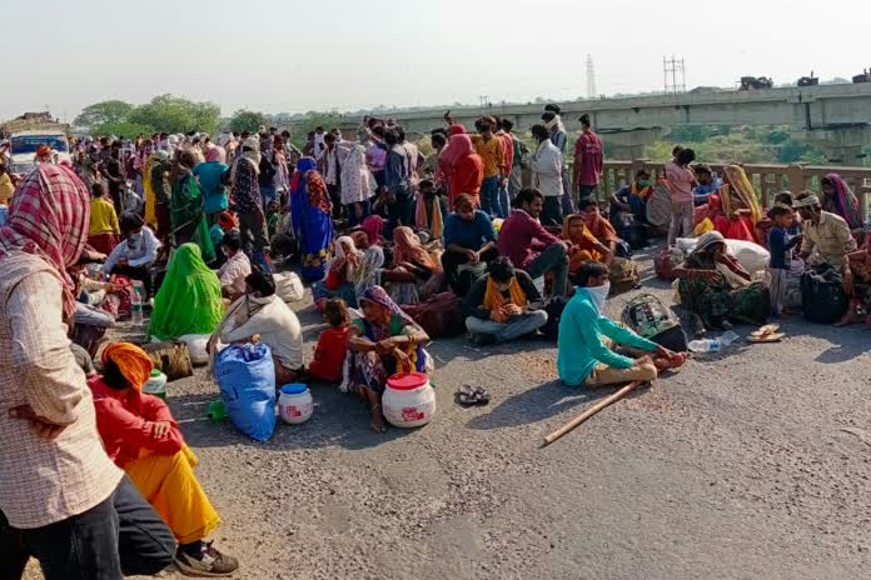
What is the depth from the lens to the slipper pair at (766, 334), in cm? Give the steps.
Edges: (747, 337), (785, 334)
Actual size across the line of sight ≈ 33.3 cm
Size in the image = √((785 − 747)² + (337 − 334)²) = 38 px
Focal length ≈ 850 px
Depth = focal length × actual size / size in the image = 850 × 33.3 / 38 = 744.9 cm
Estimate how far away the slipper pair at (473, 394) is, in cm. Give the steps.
Edges: (454, 395), (490, 395)
Actual size across the line of sight ≈ 27.6 cm
Size in the image = 490 − 454 = 36 px
Depth = focal length × actual size / size in the image = 850 × 27.6 / 36 = 651.7 cm
